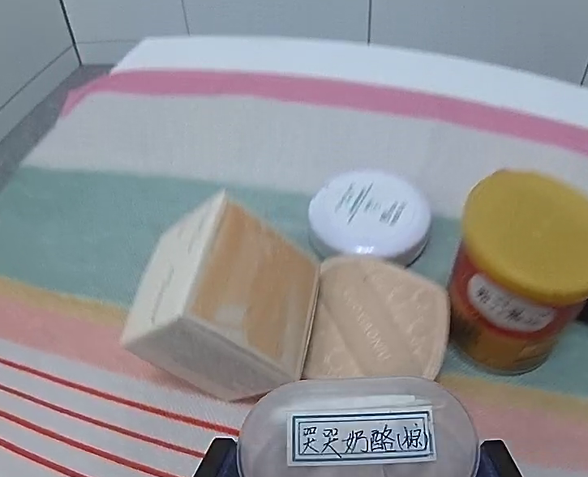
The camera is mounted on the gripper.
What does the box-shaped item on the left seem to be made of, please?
Thin cardboard, it seems

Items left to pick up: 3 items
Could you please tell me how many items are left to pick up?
There are 3 items left to pick up.

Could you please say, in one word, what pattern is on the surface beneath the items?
Stripes

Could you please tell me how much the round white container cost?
I'm sorry, but I can't tell its price from the photo.

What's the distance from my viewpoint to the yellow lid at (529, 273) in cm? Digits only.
14

